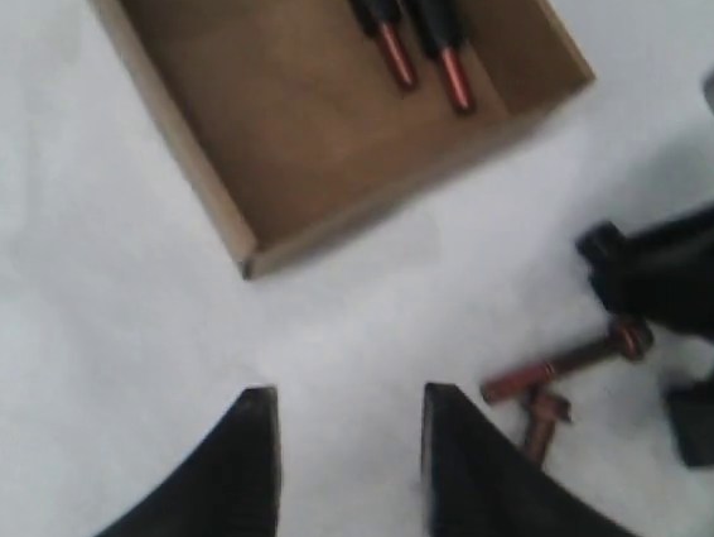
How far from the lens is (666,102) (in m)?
0.284

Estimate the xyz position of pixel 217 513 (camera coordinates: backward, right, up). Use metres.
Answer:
(-0.075, -0.017, -0.029)

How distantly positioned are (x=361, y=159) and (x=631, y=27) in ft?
0.478

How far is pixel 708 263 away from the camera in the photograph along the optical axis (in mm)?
192

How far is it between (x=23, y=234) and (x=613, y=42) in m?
0.258

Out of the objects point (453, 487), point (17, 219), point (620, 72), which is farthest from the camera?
point (620, 72)

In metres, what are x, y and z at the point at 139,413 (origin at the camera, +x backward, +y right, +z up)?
(-0.216, -0.075, -0.050)

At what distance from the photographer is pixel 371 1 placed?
9.61 inches

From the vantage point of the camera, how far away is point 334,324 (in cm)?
23.6

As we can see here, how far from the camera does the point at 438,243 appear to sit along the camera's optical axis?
251 mm

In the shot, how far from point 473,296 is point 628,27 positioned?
148 mm

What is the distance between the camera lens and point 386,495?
0.229 metres

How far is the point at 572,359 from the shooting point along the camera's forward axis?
23.9 centimetres

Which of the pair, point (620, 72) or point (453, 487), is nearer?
point (453, 487)

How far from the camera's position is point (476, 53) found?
26.3 centimetres

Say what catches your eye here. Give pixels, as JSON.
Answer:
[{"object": "cardboard box", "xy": [173, 144]}]

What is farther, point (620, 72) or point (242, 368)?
point (620, 72)

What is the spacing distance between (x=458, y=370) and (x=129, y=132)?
0.155m
